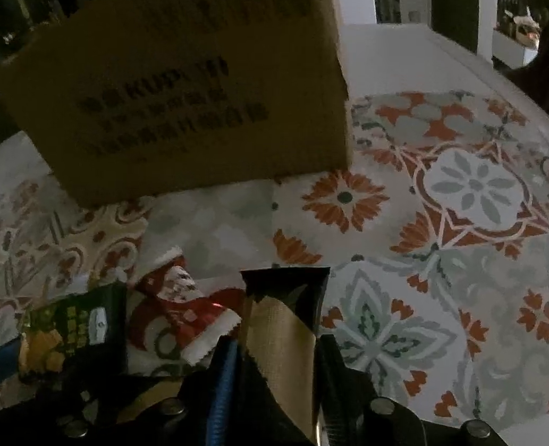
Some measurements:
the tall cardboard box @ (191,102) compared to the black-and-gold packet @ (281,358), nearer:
the black-and-gold packet
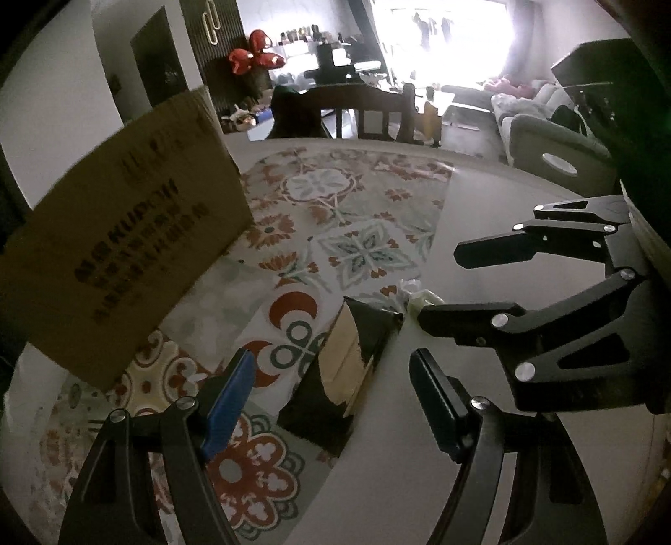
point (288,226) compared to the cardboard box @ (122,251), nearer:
the cardboard box @ (122,251)
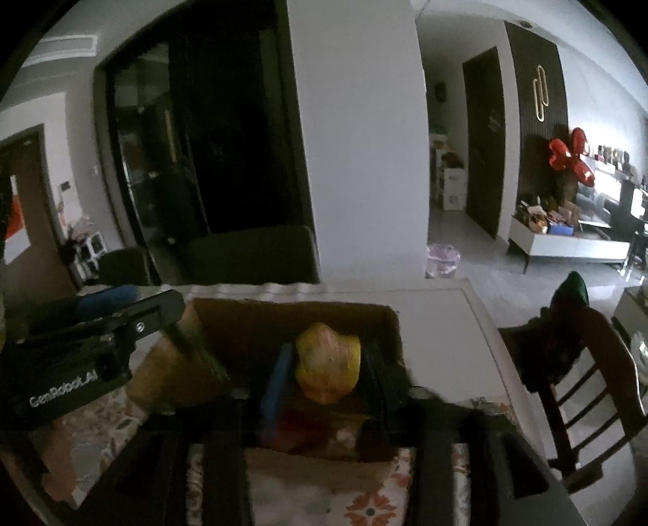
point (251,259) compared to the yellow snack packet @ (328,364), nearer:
the yellow snack packet @ (328,364)
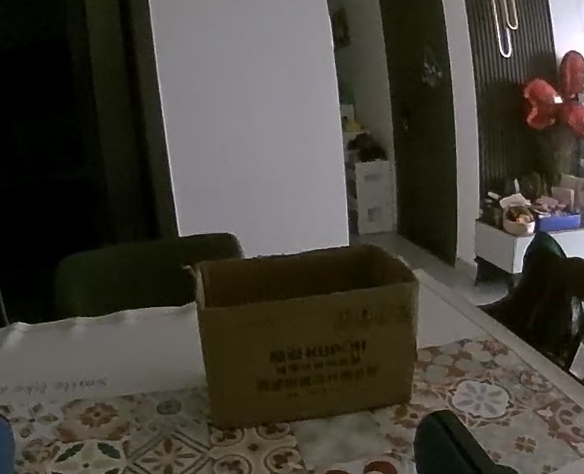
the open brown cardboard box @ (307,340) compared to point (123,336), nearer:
the open brown cardboard box @ (307,340)
